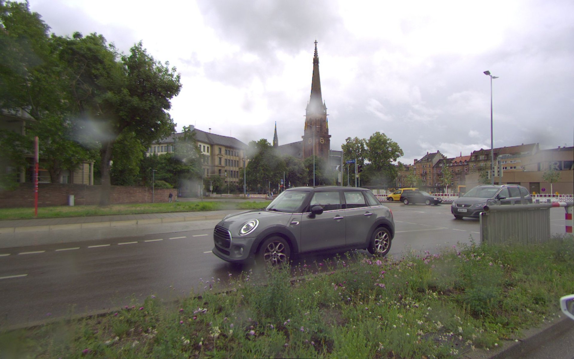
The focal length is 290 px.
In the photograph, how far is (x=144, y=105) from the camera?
17193mm

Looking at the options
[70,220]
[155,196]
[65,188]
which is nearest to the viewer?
[70,220]

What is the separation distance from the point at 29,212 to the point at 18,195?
20.3 meters

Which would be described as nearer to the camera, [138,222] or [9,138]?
[138,222]

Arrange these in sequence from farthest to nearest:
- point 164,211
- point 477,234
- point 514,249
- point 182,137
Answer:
point 182,137
point 164,211
point 514,249
point 477,234

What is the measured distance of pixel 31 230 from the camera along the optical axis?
10.9 meters

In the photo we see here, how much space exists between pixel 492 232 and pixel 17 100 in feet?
148

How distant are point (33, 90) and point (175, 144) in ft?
98.8

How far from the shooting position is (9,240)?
8.97 m

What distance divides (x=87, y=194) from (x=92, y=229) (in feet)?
89.1

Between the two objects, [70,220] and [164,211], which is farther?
[164,211]

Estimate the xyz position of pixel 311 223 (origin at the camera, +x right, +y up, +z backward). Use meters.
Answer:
(0.42, -0.73, -5.44)

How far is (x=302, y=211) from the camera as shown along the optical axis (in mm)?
5717

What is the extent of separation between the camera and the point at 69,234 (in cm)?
981

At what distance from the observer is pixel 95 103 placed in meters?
16.7

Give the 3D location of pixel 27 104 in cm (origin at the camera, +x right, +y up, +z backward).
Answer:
(-2973, 837, -3340)

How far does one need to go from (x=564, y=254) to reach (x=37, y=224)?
52.4 feet

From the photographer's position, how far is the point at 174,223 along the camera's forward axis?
45.2 feet

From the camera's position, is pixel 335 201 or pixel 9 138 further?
pixel 9 138

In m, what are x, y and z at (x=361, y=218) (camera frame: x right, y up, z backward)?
(1.46, -0.71, -5.95)

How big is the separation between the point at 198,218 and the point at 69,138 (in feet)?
74.8

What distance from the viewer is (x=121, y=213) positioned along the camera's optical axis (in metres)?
14.7

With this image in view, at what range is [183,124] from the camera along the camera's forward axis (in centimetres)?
6386
